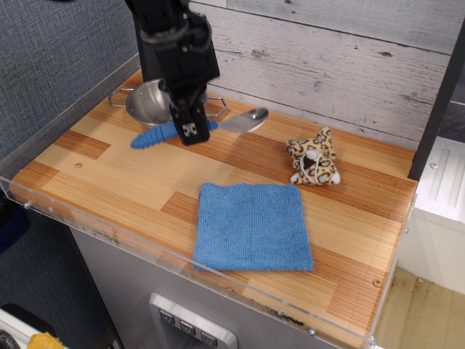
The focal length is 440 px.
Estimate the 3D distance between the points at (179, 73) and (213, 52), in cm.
3.3
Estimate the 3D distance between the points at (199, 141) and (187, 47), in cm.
9.4
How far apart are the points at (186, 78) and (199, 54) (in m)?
0.024
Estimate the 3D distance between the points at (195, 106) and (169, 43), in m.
0.058
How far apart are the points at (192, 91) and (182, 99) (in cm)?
1.2
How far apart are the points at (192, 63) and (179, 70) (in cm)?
1.2
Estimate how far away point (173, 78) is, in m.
0.372
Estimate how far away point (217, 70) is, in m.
0.375
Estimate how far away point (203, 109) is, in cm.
38.3
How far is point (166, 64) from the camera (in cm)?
36.2
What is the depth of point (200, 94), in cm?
42.0
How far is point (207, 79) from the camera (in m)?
0.374
